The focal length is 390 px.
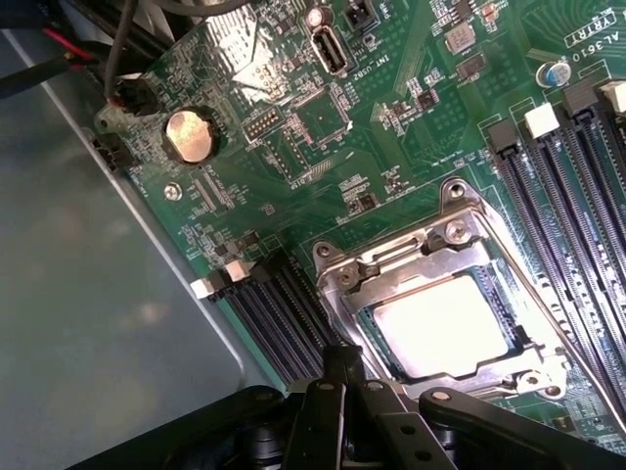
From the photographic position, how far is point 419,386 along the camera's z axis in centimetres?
16.7

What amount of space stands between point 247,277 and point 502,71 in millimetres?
115

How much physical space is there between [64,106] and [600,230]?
8.24 inches

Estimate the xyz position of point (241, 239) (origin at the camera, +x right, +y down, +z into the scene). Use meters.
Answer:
(-0.031, 0.000, 0.169)

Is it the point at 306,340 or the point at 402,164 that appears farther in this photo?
the point at 306,340

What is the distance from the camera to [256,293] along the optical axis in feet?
0.56

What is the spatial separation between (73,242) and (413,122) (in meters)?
0.13

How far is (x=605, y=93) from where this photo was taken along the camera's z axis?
0.345ft

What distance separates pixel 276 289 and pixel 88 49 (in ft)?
0.38

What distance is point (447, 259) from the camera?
140mm

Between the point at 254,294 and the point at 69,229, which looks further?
the point at 254,294

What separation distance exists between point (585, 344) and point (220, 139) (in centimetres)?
16.2

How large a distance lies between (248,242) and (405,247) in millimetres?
67

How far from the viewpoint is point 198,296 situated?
6.44 inches

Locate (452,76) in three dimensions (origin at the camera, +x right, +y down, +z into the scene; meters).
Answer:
(0.045, -0.053, 0.124)

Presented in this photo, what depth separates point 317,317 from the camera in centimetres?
17.2

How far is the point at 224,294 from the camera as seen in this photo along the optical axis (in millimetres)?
165

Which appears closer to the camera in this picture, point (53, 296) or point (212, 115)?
point (53, 296)

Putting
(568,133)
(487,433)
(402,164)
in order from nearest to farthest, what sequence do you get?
1. (487,433)
2. (568,133)
3. (402,164)

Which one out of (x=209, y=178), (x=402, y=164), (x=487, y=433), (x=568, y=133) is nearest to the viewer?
(x=487, y=433)

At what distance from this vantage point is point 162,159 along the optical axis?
164mm

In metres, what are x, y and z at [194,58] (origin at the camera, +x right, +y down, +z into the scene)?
(-0.044, -0.068, 0.143)

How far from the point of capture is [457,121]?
12.9 cm
